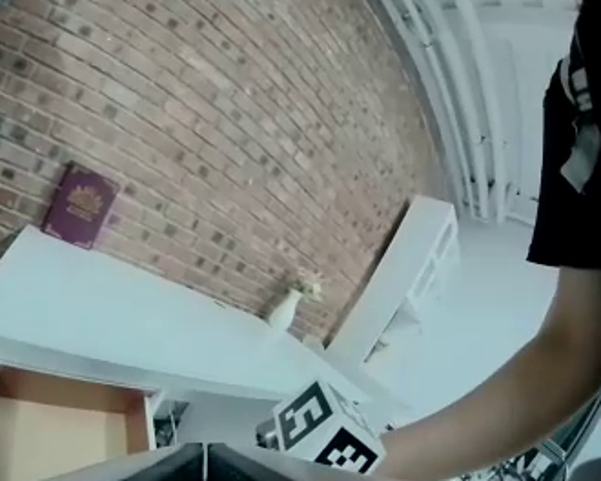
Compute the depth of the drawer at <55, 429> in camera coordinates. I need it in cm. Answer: 27.2 cm
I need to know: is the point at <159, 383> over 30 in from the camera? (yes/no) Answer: no
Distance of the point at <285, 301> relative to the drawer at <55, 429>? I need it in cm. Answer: 108.9 cm
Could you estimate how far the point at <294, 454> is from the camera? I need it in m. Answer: 0.177 m
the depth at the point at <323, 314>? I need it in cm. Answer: 172.7 cm
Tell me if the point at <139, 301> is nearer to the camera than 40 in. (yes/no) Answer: yes
